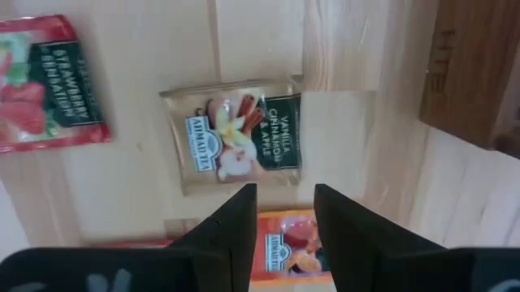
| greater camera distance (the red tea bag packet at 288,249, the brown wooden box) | The red tea bag packet |
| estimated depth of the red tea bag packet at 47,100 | 138 millimetres |
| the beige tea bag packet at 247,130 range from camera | 148 millimetres |
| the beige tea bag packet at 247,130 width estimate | 71 millimetres |
